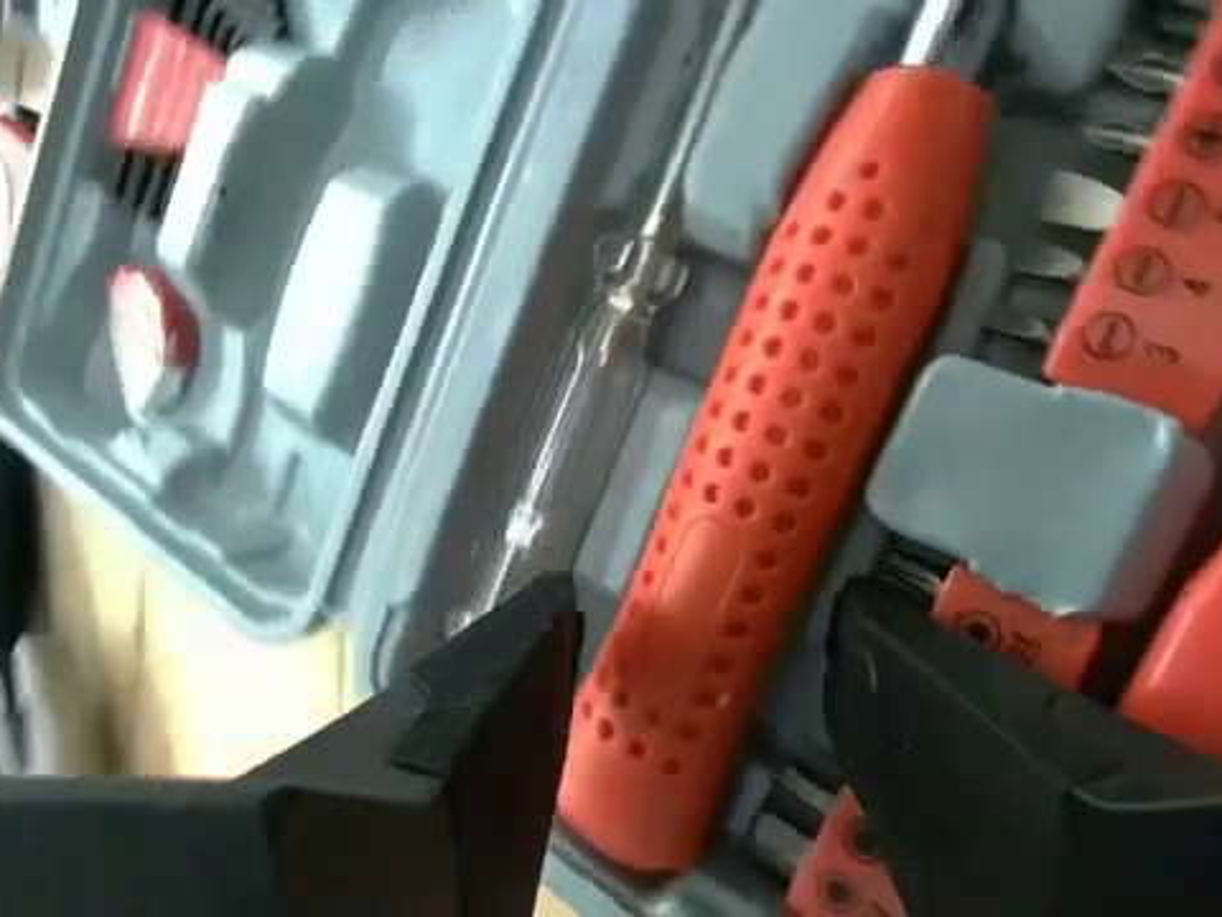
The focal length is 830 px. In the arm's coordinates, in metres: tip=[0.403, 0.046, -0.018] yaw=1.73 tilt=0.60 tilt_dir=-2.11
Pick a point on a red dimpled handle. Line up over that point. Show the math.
Red dimpled handle: at (800, 436)
Where the gripper would land: (716, 610)
Gap right in the image ≈ 0.016 m
Gap up in the image ≈ 0.022 m
Image right, in the arm's axes = (cos(yaw), sin(yaw)) = (cos(1.73), sin(1.73)) = (-0.159, 0.987)
Image up, in the arm's axes = (-sin(yaw), cos(yaw)) = (-0.987, -0.159)
Move = gap right × image right + gap up × image up = 0.016 × (-0.159, 0.987) + 0.022 × (-0.987, -0.159) = (-0.024, 0.012) m
Goal = tip + move = (0.403, 0.046) + (-0.024, 0.012) = (0.379, 0.058) m
Length of the move = √((-0.024)² + 0.012²) = 0.027 m
Lined up to begin with (within 0.02 m)? 0.027 ≥ 0.02, so no
